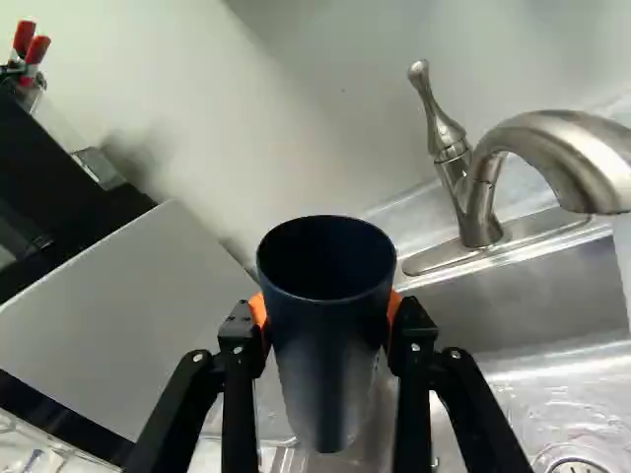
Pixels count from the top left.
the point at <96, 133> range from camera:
51.2 centimetres
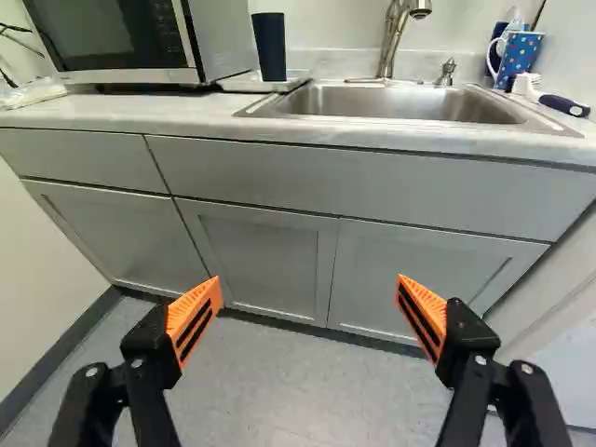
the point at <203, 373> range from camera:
82.4 centimetres
